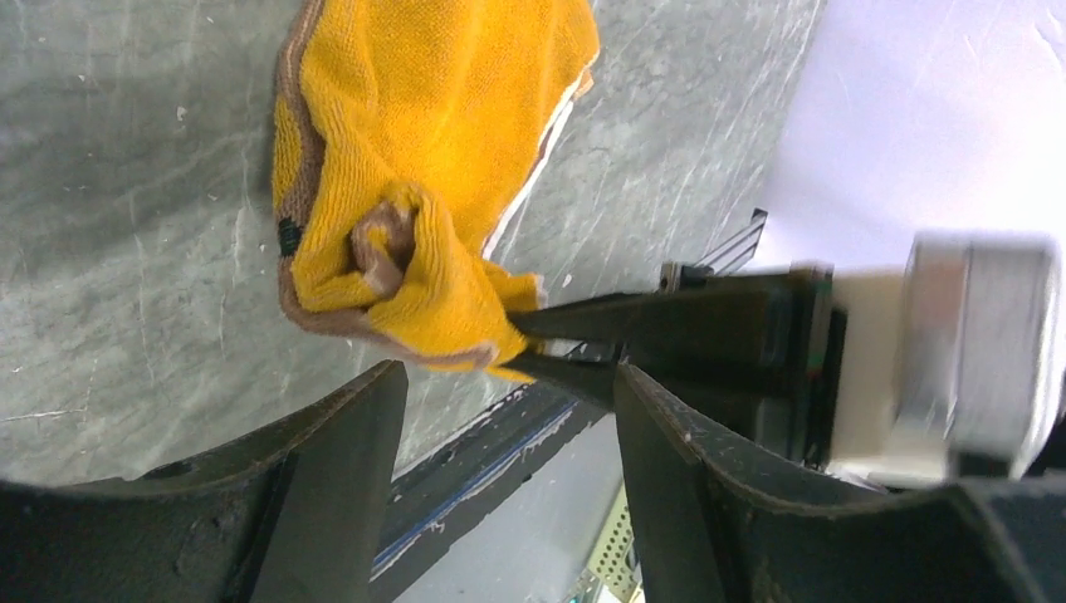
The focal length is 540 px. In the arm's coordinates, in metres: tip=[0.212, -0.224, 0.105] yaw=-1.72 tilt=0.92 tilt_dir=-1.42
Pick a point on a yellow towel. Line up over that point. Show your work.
Yellow towel: at (428, 84)
Where the gripper would land: (300, 245)
Gap right in the picture ≈ 0.053 m
Gap up in the picture ≈ 0.049 m
Picture right, in the arm's axes = (cos(yaw), sin(yaw)) = (cos(-1.72), sin(-1.72)) = (-0.149, -0.989)
Picture up, in the arm's axes = (-sin(yaw), cos(yaw)) = (0.989, -0.149)
Move = gap right × picture right + gap up × picture up = 0.053 × (-0.149, -0.989) + 0.049 × (0.989, -0.149) = (0.041, -0.060) m
Goal = tip + move = (0.212, -0.224) + (0.041, -0.060) = (0.253, -0.284) m
Length of the move = √(0.041² + (-0.060)²) = 0.073 m
Lined up already (within 0.02 m)? 0.073 ≥ 0.02, so no
